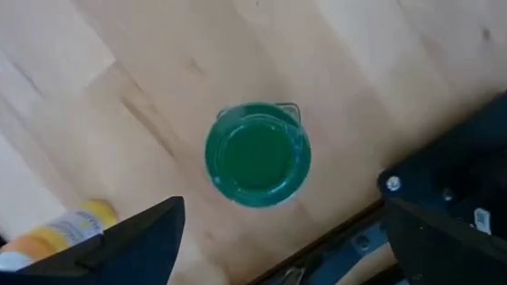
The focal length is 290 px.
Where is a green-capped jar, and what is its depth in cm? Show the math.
Position in the image: (257, 155)
Edges: (204, 155), (311, 155)
Span in the image = 311 - 204 = 107 px
Physical span ≈ 4.6 cm
Depth = focal length * physical span / span in the image = 290 * 4.6 / 107 = 12.5 cm
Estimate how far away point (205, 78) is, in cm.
22.4
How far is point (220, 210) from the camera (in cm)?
24.4
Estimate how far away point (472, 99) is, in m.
0.214
